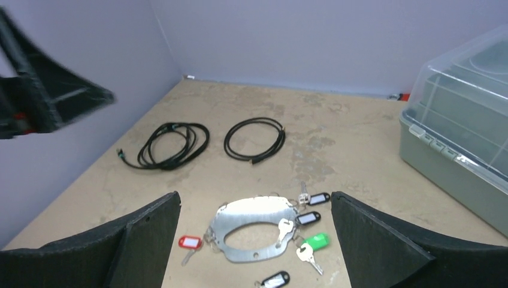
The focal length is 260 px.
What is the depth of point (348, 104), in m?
0.681
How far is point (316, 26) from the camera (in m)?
0.651
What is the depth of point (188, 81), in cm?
93.4
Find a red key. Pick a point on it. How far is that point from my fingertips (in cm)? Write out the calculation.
Where the fingertips would meet: pixel (255, 193), depth ≈ 14.8 cm
Red key: pixel (190, 242), depth ≈ 48.6 cm
Ahead = object depth − fingertip depth = 48.6 − 14.8 = 33.8 cm
Right of the fingertips ≈ -12.6 cm
Down from the fingertips ≈ 15.2 cm
Straight-line distance = √(ahead² + right² + down²) = √(33.8² + (-12.6)² + 15.2²) = 39.1 cm
